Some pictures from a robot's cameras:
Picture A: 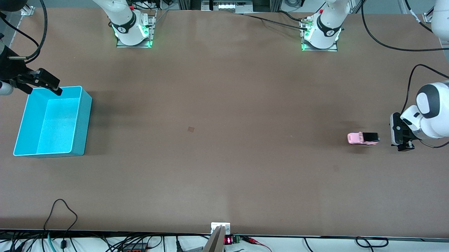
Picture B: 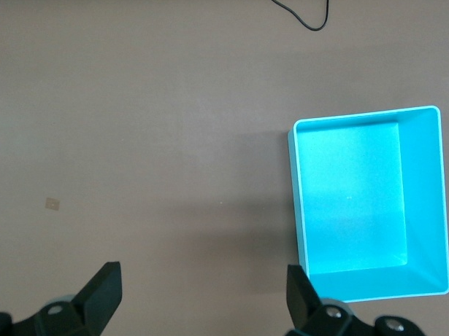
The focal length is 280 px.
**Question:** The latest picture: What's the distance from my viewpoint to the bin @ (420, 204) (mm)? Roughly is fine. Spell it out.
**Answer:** five hundred fifteen millimetres

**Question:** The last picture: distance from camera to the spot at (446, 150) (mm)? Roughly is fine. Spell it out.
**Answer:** five hundred fifty-nine millimetres

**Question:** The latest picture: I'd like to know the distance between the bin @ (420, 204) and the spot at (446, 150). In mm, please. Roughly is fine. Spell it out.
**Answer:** one hundred thirty-eight millimetres

